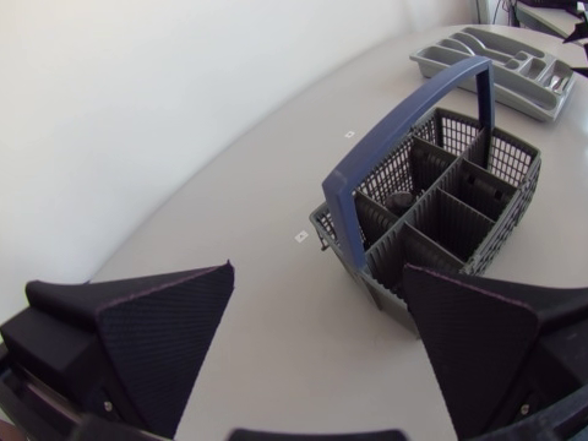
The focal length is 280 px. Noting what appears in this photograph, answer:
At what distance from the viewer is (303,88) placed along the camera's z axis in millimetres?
713

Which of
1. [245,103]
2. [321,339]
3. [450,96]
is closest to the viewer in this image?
[321,339]

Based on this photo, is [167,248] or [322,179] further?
[167,248]

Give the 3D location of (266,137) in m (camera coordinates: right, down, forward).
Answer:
(-0.067, -0.193, 0.630)

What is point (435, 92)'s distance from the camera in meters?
0.162

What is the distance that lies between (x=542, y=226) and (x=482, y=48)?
52.7 cm

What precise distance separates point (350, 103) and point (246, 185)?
29.7 cm

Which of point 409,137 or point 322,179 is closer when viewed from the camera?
point 409,137

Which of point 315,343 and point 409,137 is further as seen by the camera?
point 315,343

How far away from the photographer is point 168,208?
0.629m

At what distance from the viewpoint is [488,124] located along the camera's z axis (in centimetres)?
24.0

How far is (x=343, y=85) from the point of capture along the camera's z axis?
25.42 inches

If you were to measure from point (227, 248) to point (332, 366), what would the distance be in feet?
0.883

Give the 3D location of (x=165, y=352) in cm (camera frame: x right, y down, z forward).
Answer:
(-3.6, 3.6, 6.5)

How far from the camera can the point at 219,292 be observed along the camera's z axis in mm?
94

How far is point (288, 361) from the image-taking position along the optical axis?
313 mm

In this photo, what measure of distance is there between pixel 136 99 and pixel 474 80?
708 millimetres

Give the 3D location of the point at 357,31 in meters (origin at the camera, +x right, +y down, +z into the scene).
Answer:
(0.184, -0.579, 0.692)

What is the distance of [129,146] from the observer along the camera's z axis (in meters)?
0.543

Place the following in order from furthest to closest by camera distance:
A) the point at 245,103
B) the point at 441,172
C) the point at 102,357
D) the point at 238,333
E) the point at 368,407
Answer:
the point at 245,103 → the point at 238,333 → the point at 441,172 → the point at 368,407 → the point at 102,357

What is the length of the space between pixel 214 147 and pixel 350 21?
548 mm

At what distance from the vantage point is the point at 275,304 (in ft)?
1.214

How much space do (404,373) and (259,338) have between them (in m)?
0.190
